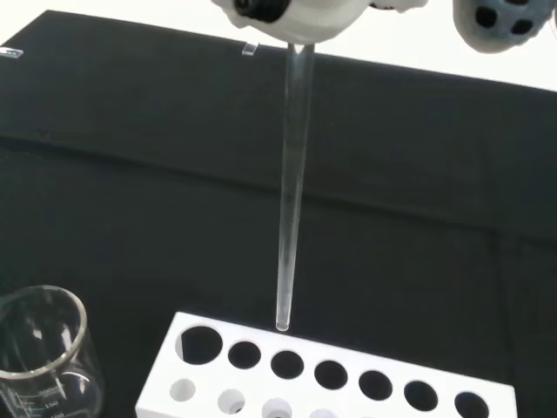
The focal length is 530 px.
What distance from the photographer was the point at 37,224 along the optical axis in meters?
0.525

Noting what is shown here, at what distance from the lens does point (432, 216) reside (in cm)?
58.2

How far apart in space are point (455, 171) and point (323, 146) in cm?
16.2

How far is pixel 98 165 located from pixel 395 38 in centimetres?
52.8

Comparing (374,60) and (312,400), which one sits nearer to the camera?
(312,400)

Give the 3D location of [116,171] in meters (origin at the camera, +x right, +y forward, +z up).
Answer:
(-0.181, 0.590, 0.042)

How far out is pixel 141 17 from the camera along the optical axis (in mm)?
862

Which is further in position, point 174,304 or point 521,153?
point 521,153

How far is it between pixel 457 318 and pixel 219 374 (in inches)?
9.94

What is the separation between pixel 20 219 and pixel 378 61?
1.851ft

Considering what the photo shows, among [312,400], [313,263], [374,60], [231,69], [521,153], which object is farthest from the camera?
[374,60]

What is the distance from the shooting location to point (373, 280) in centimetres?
51.0

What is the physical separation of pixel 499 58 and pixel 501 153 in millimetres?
255

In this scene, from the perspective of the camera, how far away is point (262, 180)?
0.601 metres

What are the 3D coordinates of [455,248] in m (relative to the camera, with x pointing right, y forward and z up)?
(0.181, 0.551, -0.040)

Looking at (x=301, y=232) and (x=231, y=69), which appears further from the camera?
(x=231, y=69)

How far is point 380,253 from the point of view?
0.536m

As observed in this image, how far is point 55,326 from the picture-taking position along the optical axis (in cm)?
36.8

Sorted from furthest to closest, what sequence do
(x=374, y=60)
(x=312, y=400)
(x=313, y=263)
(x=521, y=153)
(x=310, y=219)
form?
1. (x=374, y=60)
2. (x=521, y=153)
3. (x=310, y=219)
4. (x=313, y=263)
5. (x=312, y=400)

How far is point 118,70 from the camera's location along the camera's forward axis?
741 mm

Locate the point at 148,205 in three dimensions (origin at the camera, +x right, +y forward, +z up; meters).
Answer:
(-0.138, 0.557, 0.005)

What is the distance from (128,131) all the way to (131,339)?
11.47 inches

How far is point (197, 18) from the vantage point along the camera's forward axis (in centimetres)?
87.9
